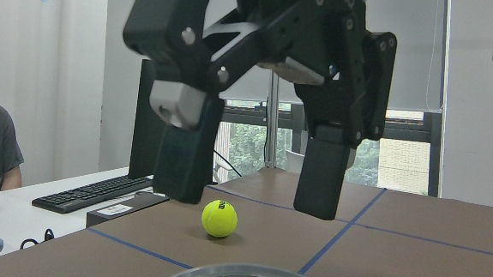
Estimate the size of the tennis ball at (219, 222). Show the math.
Real size ≈ 6.6 cm
Edge pixels: (219, 200), (219, 237)
Size in pixels = 237 - 200 = 37 px
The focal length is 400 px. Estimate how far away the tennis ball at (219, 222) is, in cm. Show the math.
Depth = focal length * real size / size in pixels = 400 * 6.6 / 37 = 71.4 cm
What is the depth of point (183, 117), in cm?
12.8
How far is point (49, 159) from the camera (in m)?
2.50
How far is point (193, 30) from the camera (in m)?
0.12
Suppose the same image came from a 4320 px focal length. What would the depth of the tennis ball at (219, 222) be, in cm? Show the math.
Depth = focal length * real size / size in pixels = 4320 * 6.6 / 37 = 770.6 cm
